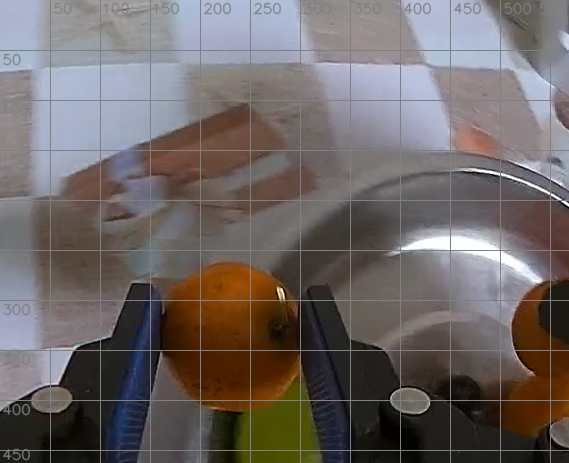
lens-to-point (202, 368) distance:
0.12 meters
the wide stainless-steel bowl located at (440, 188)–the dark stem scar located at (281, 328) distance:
0.13 meters
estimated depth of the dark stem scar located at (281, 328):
0.12 meters
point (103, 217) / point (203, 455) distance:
0.10 meters
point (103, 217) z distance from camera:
0.21 meters
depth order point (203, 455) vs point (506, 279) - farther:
point (506, 279)
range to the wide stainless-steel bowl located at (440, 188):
0.22 meters
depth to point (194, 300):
0.12 meters
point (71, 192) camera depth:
0.21 meters
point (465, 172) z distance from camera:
0.22 meters
